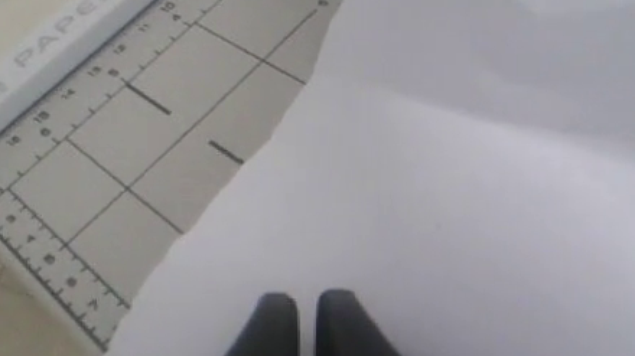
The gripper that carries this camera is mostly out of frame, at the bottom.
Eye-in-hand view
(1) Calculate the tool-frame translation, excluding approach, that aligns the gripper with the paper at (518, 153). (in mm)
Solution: 49 millimetres right, 21 millimetres up
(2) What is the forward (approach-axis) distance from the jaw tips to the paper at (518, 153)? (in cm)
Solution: 4.2 centimetres
